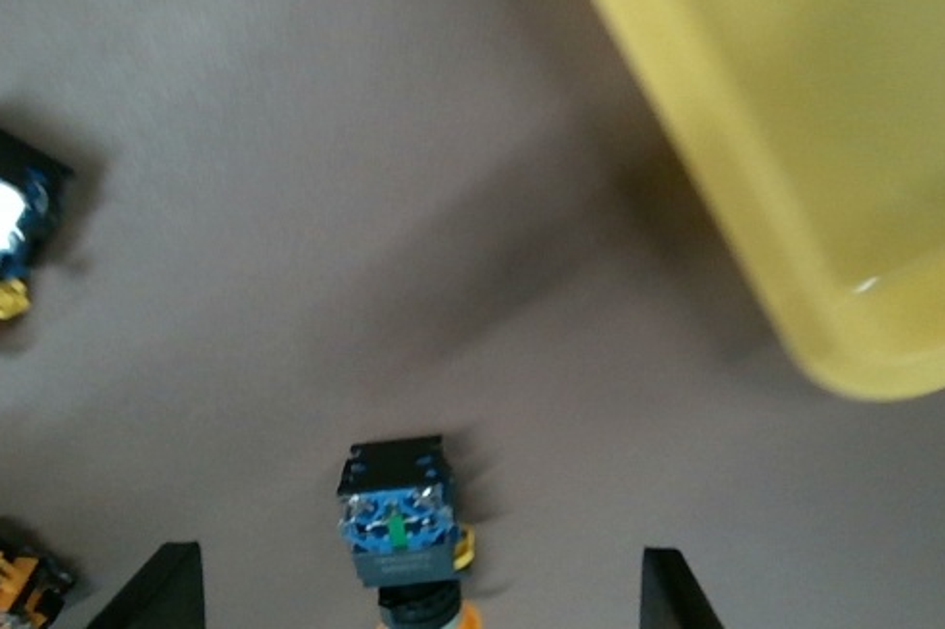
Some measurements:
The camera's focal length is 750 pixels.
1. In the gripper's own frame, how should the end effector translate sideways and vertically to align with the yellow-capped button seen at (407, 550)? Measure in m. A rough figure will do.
left: 0.01, then down: 0.03
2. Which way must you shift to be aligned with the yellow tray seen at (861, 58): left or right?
right
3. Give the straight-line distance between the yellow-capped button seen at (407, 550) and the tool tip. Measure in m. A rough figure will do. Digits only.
0.08
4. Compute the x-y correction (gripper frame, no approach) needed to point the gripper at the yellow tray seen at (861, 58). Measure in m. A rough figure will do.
right: 0.12, then up: 0.12
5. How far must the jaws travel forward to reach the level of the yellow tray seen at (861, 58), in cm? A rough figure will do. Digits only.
6
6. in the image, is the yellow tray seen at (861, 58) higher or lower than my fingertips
higher
